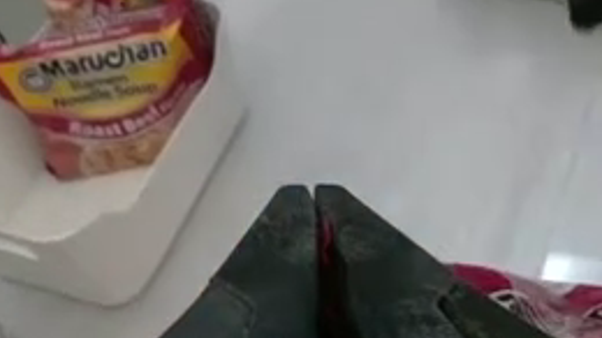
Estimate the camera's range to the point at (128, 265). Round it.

Around 0.43 m

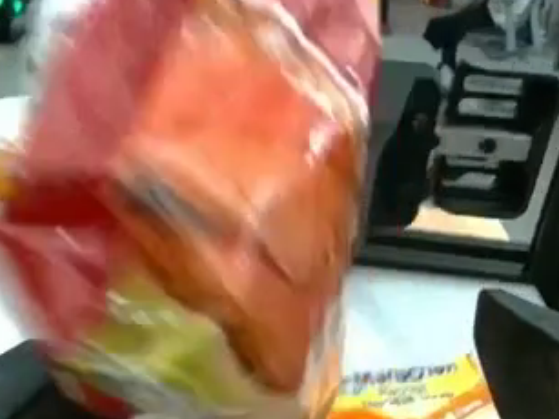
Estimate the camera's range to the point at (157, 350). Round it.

Around 0.06 m

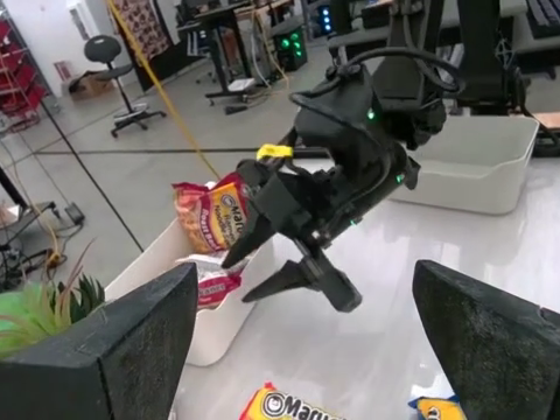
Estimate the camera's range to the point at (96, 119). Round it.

Around 5.19 m

